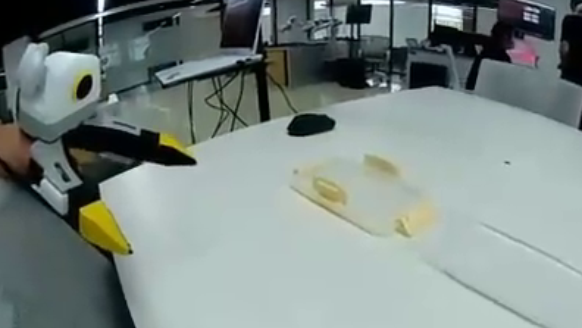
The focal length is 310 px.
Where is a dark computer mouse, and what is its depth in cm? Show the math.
Pixel: (307, 124)
Opposite edges: (288, 125), (334, 125)
Size in the image = 334 - 288 = 46 px
Physical size ≈ 9.5 cm
Depth = focal length · physical size / size in the image = 310 · 9.5 / 46 = 64.0 cm
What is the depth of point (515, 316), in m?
0.227
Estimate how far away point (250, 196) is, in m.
0.411
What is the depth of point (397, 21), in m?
4.807
